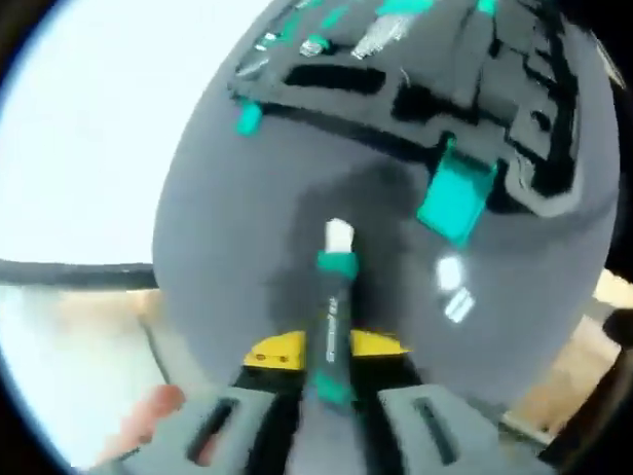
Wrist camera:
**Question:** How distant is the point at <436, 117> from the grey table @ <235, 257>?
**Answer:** 230mm

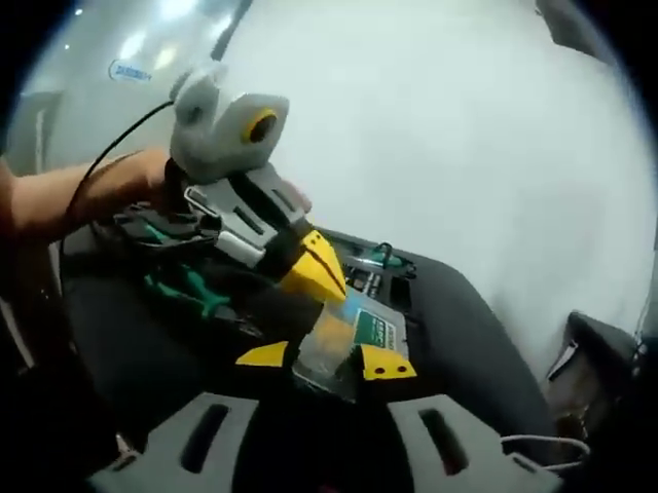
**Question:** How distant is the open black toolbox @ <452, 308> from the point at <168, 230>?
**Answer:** 447mm

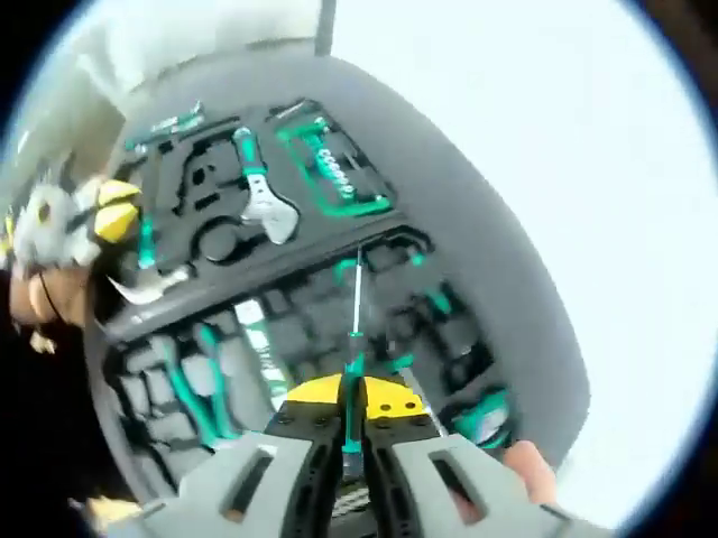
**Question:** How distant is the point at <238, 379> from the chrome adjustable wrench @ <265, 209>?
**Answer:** 157mm

